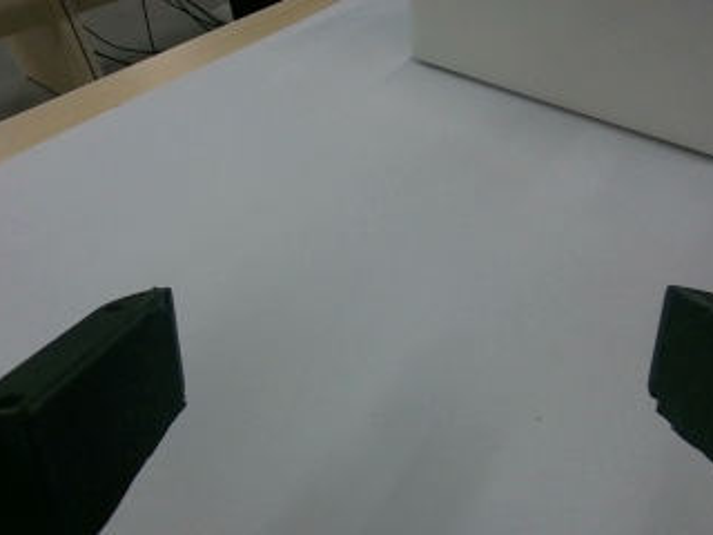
**Estimate the real-world distance between the spot at pixel (660,52) and the spot at pixel (219,154). (Unit: cm)**
Estimated: 28.1 cm.

**Estimate how far the spot at pixel (223,67) lies from the spot at pixel (10,88) in the physical scene. (Unit: cm)**
About 176.5 cm, straight-line.

**At what distance from the camera does the spot at pixel (10,88) appear? (Unit: cm)**
Around 171.9 cm.

